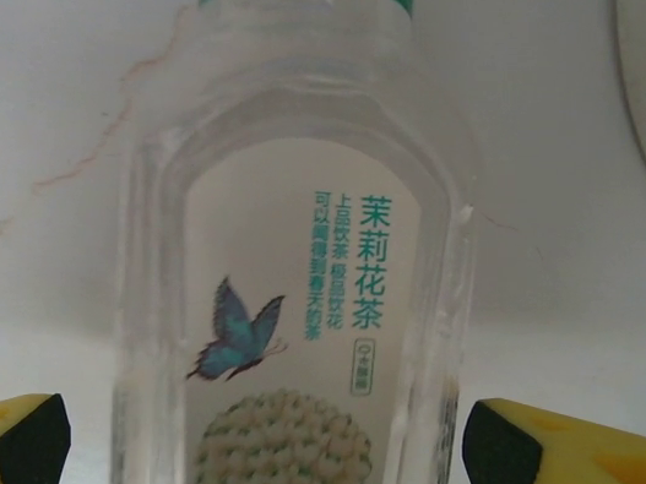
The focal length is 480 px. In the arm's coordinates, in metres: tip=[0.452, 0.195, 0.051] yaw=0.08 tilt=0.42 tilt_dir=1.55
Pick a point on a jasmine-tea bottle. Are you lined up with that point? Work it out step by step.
Jasmine-tea bottle: at (293, 346)
Where the gripper would land: (266, 419)
Gap right in the image ≈ 0.002 m
Gap up in the image ≈ 0.021 m
Image right, in the arm's axes = (cos(yaw), sin(yaw)) = (cos(0.08), sin(0.08)) = (0.997, 0.080)
Image up, in the arm's axes = (-sin(yaw), cos(yaw)) = (-0.080, 0.997)
Move = gap right · image right + gap up · image up = 0.002 · (0.997, 0.080) + 0.021 · (-0.080, 0.997) = (0.000, 0.021) m
Goal = tip + move = (0.452, 0.195) + (0.000, 0.021) = (0.452, 0.216) m
Distance to move = √(0.000² + 0.021²) = 0.021 m
Lined up (within 0.02 m)? 0.021 ≥ 0.02, so no
